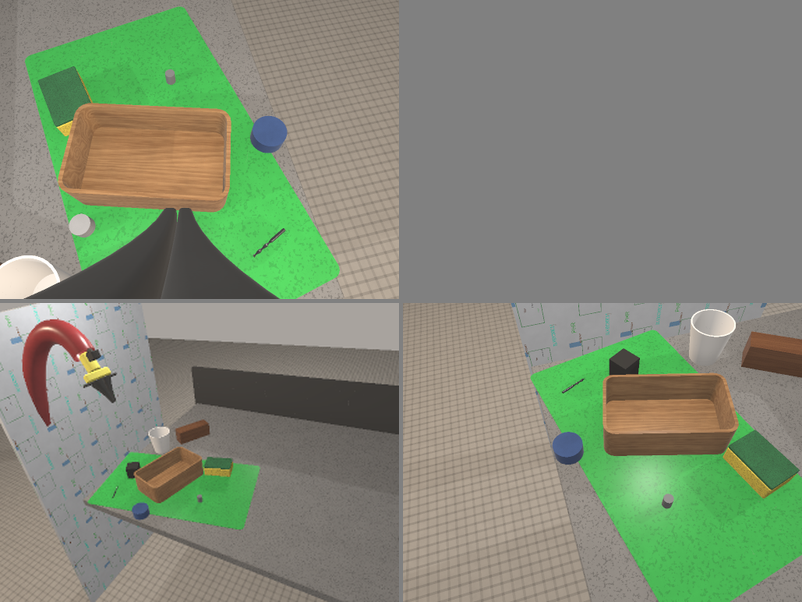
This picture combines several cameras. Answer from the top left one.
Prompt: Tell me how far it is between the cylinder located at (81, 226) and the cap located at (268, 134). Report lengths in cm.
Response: roughly 30.1 centimetres

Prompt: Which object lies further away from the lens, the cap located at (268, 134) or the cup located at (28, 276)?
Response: The more distant is the cap.

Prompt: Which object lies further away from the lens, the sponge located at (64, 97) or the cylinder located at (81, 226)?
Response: I'd go with the sponge.

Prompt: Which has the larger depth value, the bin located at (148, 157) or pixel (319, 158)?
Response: Pixel (319, 158) lies farther out.

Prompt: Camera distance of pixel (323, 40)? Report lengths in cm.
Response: Approximately 167.2 centimetres.

